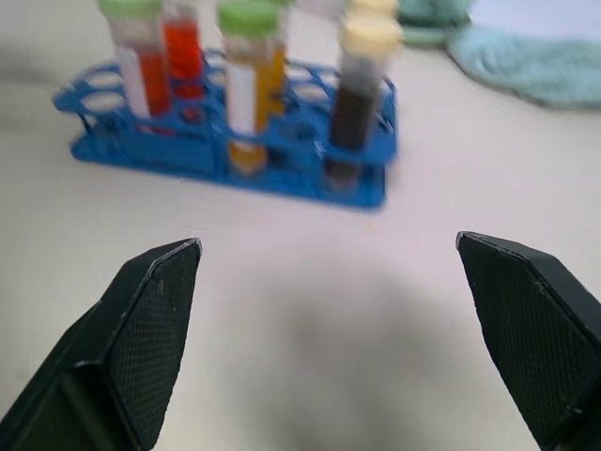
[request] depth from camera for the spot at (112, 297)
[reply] It's 6.5 cm away.
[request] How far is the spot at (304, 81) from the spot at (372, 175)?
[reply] I get 10.1 cm.
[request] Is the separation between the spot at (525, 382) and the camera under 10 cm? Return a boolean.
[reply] True
